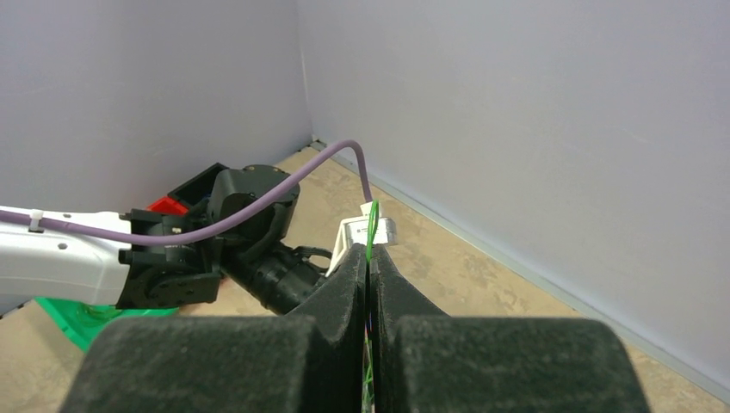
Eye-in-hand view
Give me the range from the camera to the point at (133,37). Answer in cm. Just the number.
58.4
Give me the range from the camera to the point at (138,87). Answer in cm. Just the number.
62.5
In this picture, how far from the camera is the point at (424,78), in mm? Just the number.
630
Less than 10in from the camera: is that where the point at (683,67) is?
Nope.
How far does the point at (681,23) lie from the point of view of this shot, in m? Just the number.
0.371
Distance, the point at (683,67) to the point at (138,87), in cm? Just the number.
76.3
